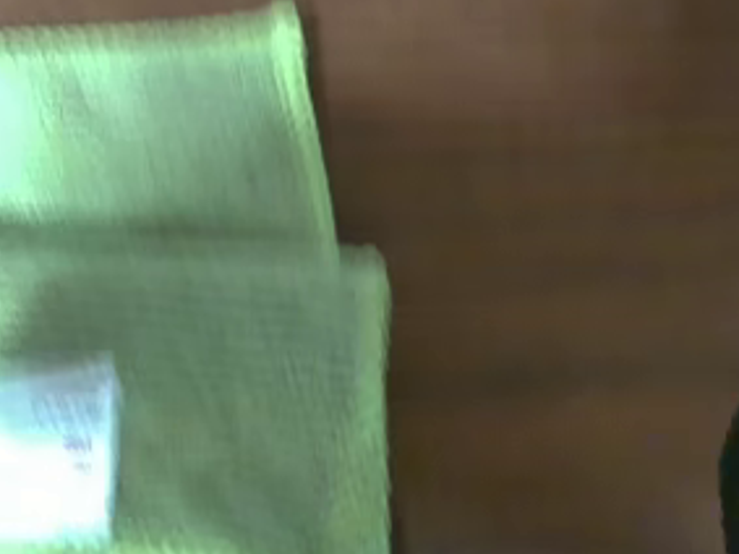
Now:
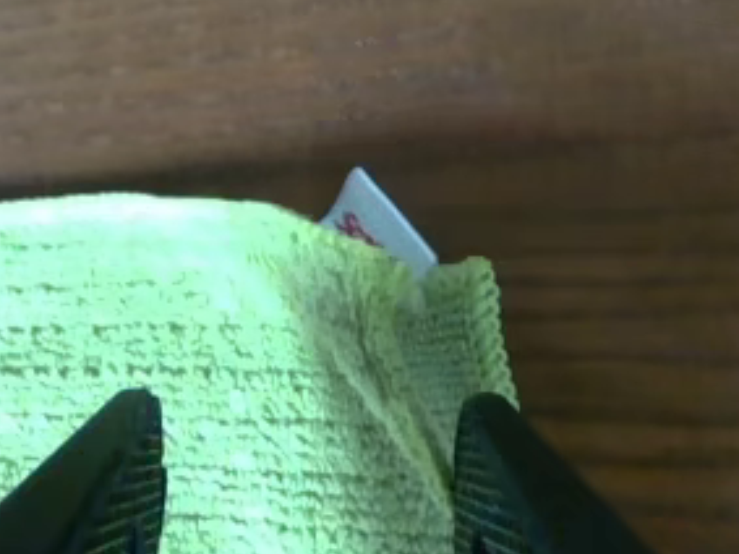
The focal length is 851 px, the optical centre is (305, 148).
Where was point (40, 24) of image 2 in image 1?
out of view
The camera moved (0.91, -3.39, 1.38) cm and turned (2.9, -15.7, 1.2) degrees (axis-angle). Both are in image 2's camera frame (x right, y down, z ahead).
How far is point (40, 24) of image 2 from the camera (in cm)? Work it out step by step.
Match in image 1: out of view, so can't triangulate
Depth by eye ≈ 18.1 cm
